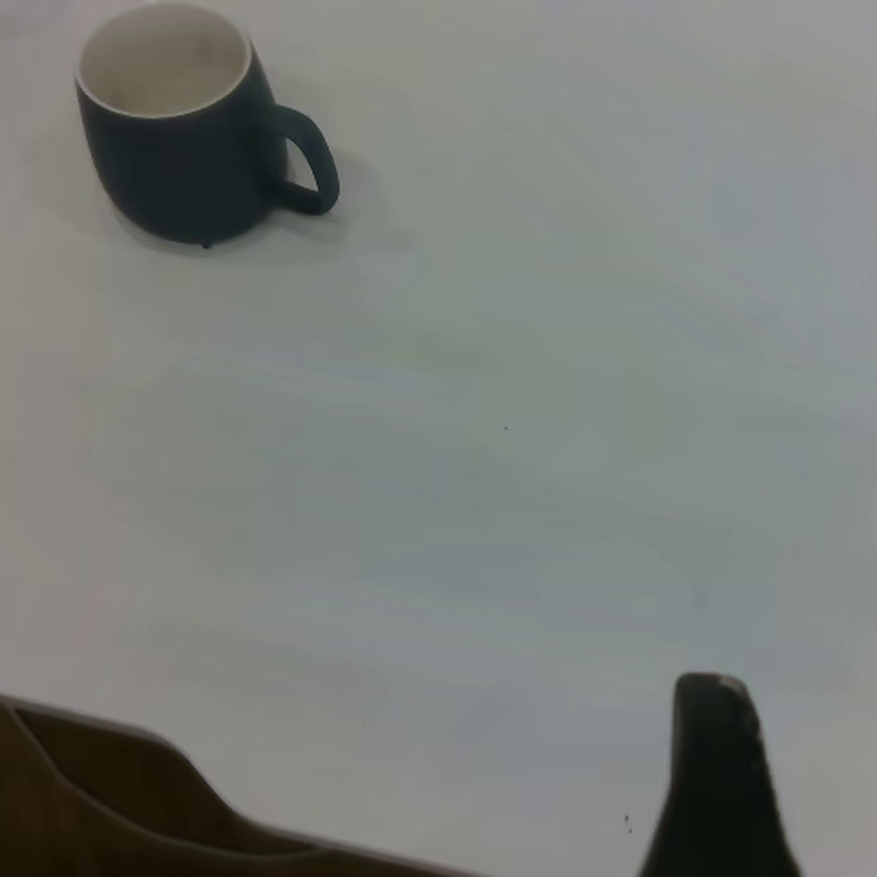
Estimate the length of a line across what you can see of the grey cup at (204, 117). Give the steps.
Actual span ≈ 9.2 cm
Edge pixels: (89, 152), (273, 97)
Apparent span = √((273 - 89)² + (152 - 97)²) = 192 px
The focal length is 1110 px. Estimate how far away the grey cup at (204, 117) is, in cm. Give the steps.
Distance = focal length × actual span / apparent span = 1110 × 9.2 / 192 = 53.2 cm
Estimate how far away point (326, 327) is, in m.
0.56
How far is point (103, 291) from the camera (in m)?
0.56
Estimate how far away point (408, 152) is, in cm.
61.5
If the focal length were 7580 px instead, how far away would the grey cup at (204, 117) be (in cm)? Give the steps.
Distance = focal length × actual span / apparent span = 7580 × 9.2 / 192 = 363.2 cm
